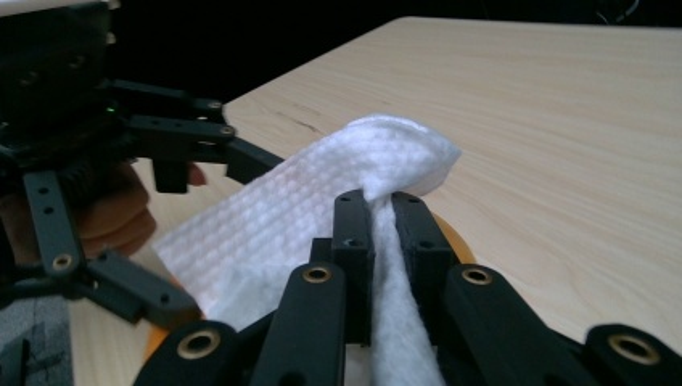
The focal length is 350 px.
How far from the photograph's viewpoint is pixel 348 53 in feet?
1.81

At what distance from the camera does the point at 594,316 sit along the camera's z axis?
0.17 meters

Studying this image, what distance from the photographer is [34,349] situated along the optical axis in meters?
1.13

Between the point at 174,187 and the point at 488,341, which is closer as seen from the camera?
the point at 488,341

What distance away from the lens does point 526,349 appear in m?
0.05

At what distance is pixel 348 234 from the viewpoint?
8.0 centimetres

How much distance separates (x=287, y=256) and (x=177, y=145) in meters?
0.10

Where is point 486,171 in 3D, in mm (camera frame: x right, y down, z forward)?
(111, -16, 266)

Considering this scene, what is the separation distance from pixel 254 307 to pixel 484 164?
224 millimetres

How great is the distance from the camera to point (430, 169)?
0.426 ft

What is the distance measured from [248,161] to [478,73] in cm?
32.1

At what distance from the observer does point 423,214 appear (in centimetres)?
9.2

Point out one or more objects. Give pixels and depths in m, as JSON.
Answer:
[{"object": "wipe", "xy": [322, 200], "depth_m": 0.123}]

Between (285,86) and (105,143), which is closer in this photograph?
(105,143)

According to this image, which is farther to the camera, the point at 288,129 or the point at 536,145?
the point at 288,129

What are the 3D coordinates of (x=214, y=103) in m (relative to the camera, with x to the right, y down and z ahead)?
(-0.073, -0.051, 0.201)

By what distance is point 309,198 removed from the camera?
0.408ft

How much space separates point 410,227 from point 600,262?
0.540 ft
